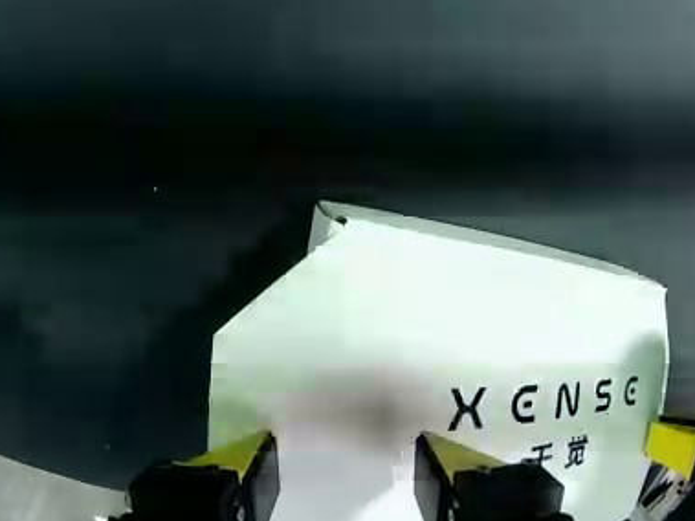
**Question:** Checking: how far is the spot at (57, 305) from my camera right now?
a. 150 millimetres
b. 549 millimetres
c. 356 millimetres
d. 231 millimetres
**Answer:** a

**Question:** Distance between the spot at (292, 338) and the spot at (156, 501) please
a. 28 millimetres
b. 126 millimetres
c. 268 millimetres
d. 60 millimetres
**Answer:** d

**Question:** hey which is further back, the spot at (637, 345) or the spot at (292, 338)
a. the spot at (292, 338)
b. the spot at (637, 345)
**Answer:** b

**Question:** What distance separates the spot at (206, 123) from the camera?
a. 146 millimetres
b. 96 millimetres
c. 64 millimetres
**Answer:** a

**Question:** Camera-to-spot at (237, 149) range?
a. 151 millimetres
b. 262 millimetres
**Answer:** a

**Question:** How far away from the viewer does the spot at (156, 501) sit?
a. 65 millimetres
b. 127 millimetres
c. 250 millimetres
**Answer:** a

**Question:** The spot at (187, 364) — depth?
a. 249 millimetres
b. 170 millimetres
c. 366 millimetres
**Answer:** b

